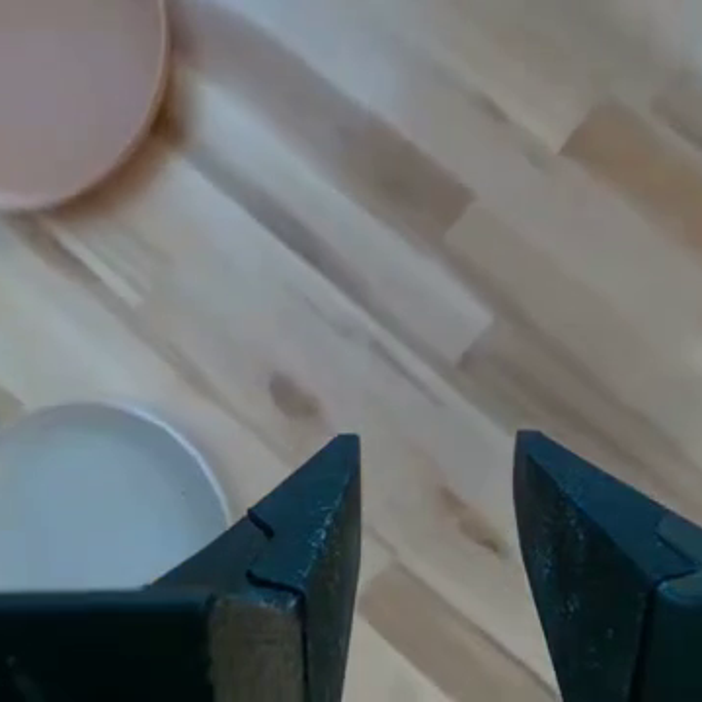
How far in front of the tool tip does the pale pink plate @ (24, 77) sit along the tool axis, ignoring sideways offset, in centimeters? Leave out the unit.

33.5

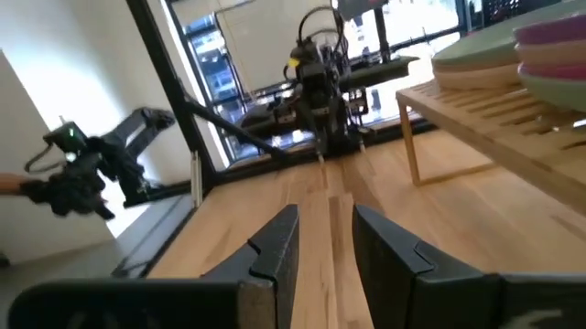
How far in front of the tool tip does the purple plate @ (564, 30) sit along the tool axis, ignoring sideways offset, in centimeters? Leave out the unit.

8.6

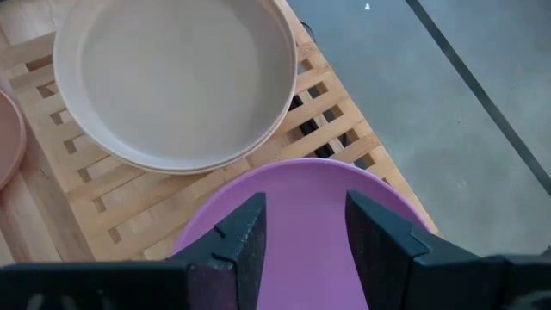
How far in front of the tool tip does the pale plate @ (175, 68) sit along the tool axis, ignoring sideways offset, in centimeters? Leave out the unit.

15.8

